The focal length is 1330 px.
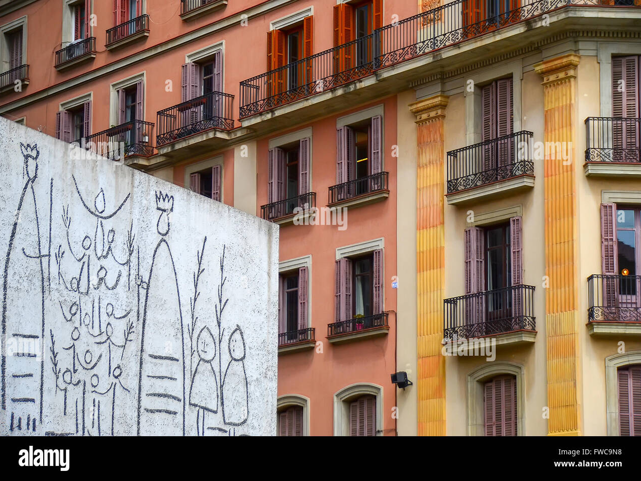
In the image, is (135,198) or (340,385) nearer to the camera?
(135,198)

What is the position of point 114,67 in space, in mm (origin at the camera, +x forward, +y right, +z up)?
(45655, -7074, 5941)

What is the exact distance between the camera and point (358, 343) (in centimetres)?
3638

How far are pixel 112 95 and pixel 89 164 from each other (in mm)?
27700

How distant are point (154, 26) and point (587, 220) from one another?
18222 millimetres

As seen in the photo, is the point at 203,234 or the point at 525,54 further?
the point at 525,54

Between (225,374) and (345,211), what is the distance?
17470 mm

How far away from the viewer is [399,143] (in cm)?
3663

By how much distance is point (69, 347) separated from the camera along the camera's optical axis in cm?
1803

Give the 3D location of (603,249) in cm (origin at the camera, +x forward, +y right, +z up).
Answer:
(3241, 691, -21)

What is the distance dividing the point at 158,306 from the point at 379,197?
1775 centimetres

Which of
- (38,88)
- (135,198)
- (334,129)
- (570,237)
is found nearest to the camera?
(135,198)

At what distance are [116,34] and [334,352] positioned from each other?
15330 mm

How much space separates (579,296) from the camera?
31.9 metres

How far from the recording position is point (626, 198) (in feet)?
107

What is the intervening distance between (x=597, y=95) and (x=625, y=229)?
3.44m

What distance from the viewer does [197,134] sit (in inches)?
1620

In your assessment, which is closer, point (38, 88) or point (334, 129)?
point (334, 129)

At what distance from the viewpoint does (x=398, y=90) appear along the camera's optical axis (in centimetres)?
3688

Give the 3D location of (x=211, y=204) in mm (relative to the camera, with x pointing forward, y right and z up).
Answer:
(20640, -1689, 559)

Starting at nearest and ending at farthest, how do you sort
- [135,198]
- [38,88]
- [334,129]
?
[135,198] → [334,129] → [38,88]

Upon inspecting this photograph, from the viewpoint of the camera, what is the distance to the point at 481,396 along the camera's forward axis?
33.6 meters

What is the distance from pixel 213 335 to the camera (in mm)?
20265
